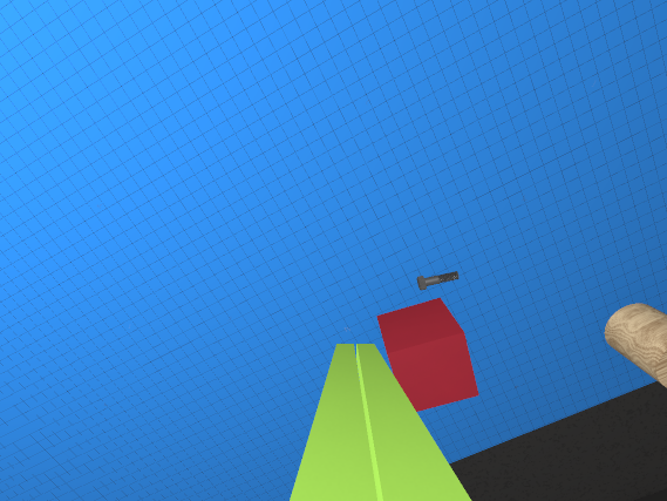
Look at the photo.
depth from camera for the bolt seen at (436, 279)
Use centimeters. Close to 24.3 cm.
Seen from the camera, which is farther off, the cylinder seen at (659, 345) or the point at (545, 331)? I think the point at (545, 331).
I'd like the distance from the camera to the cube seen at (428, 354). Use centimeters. 21.5 cm or so.
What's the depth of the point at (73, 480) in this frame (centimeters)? That's 30.2 cm.
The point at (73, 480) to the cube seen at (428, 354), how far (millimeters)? 321 mm or so.
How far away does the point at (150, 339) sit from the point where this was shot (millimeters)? Around 262 mm.
